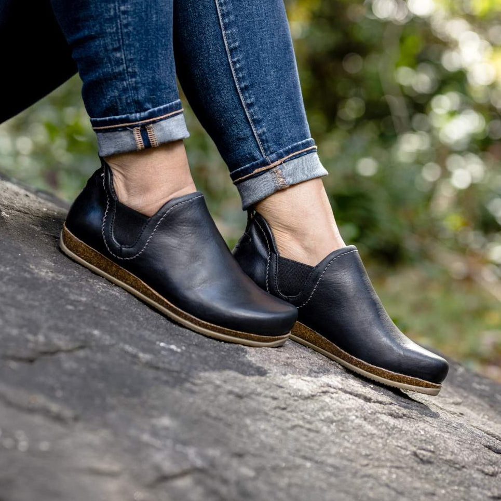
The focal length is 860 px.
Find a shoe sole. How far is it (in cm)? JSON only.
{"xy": [154, 297], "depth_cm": 87.3}
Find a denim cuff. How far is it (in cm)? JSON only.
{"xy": [140, 130], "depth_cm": 84.7}
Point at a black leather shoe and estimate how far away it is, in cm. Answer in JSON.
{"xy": [174, 265], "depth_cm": 86.6}
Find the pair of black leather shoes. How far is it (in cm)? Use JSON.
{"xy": [244, 290], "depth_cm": 87.1}
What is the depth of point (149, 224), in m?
0.879
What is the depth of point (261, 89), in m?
0.907
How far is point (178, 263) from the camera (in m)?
0.866
